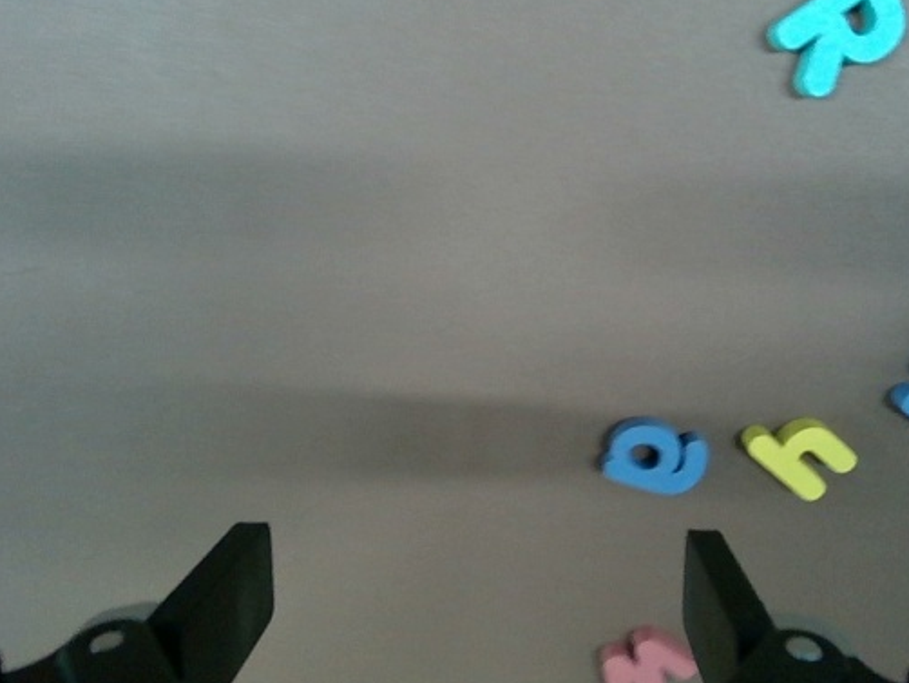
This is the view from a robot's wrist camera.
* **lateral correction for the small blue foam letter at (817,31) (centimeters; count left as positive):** -9.5
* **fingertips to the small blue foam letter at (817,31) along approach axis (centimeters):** 4.9
